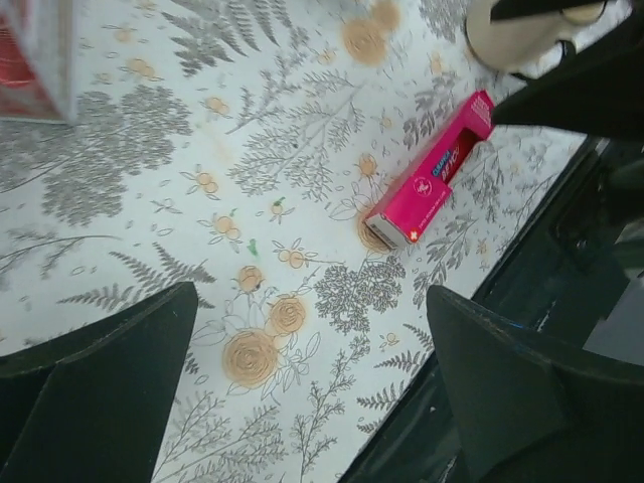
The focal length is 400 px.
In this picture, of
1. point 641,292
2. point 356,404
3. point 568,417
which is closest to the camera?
point 568,417

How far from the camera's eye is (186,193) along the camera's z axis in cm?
28.4

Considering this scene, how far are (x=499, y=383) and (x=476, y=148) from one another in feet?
1.112

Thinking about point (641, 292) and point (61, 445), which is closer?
point (61, 445)

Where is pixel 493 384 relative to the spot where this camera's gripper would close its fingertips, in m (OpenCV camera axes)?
(0.045, 0.016, -0.054)

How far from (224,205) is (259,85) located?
0.104 meters

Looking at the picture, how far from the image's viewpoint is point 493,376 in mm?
95

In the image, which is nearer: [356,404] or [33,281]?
[33,281]

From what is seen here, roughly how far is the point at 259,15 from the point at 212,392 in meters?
0.298

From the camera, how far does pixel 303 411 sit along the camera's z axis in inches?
11.46

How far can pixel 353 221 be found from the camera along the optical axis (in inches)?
12.88

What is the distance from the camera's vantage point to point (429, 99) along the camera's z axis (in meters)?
0.373

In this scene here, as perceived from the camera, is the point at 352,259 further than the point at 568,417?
Yes

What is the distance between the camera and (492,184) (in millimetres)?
384

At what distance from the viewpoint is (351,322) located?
1.030ft

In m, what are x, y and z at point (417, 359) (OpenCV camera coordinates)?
(0.086, 0.096, 0.329)

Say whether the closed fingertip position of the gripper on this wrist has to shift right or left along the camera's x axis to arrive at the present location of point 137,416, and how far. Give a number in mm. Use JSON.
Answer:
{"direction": "left", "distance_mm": 45}

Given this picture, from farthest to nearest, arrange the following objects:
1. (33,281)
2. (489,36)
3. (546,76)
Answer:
(489,36)
(33,281)
(546,76)

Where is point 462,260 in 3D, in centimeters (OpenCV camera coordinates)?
(13.5, 1.4, 35.9)

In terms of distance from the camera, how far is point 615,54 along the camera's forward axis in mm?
173

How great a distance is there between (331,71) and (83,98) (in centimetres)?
19.4

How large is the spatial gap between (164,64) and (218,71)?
4.0cm

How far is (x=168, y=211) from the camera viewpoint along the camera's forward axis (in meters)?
0.279

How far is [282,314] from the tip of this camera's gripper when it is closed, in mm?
152

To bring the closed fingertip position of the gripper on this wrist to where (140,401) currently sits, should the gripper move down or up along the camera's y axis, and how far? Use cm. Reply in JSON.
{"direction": "down", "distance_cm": 2.3}

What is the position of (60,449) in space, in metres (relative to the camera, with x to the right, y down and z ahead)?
(-0.047, 0.038, 0.072)

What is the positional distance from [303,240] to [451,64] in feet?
0.789
